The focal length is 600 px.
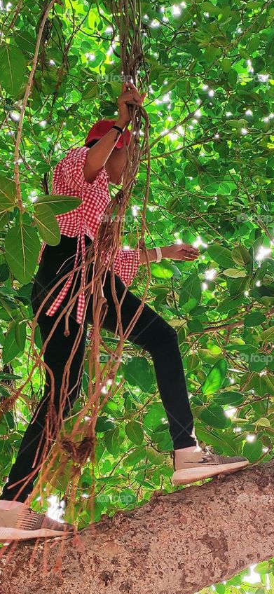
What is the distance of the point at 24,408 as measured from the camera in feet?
11.1

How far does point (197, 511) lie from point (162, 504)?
3.3 inches

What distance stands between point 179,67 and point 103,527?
2.00 m

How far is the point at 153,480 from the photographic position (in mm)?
2372

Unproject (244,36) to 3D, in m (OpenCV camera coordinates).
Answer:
(0.44, -1.06, 2.50)

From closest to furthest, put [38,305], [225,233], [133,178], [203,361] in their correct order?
[133,178], [38,305], [203,361], [225,233]

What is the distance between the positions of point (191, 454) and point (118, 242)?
0.76 m

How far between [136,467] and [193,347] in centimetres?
68

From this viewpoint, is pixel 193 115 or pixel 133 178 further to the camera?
pixel 193 115

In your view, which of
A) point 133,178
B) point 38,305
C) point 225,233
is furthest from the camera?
point 225,233

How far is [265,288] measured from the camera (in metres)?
1.83

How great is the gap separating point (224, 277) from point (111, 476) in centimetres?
94

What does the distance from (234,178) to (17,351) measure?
4.92 ft

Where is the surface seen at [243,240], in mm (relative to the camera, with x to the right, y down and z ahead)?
(522, -276, 2978)

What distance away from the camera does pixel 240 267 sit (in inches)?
72.7

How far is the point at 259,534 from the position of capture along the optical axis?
142cm

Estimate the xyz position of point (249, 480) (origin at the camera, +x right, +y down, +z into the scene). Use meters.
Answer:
(0.28, 0.46, 1.48)

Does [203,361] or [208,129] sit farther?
[208,129]

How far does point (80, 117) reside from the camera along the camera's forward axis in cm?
282

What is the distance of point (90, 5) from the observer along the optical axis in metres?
2.33

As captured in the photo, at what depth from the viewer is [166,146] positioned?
339 cm

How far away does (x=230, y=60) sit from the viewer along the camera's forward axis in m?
2.53

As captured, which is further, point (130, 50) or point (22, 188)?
point (22, 188)
